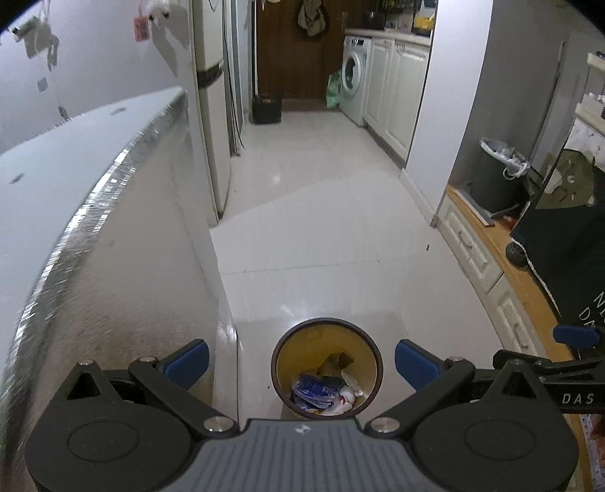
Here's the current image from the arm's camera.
Depth of the washing machine at [356, 80] from the viewer, in cm?
about 195.1 centimetres

what depth is the fridge at [212, 114] at
[cm]
about 97.3 centimetres

The low wooden-topped cabinet at [503, 265] vs the round yellow waste bin at [291, 363]: is the first one farther from the camera? Answer yes or no.
yes

I need to know which of the tall foil-wrapped slab at [114, 265] and the grey bin at [495, 178] is farther from the camera.
the grey bin

Quick one: depth of the surface at [114, 381], in cm?
about 7.8 centimetres

Which would the camera see as farther away: the surface at [518, 388] or the surface at [120, 121]?
the surface at [120, 121]

Which is closer to the camera if you compare the surface at [313, 114] and the surface at [332, 326]?
the surface at [332, 326]

what is distance of the surface at [212, 194] to the camera
[cm]
about 116.6 centimetres

